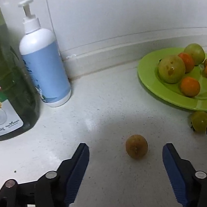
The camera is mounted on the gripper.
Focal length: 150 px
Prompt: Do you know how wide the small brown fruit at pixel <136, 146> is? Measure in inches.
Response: ~1.0 inches

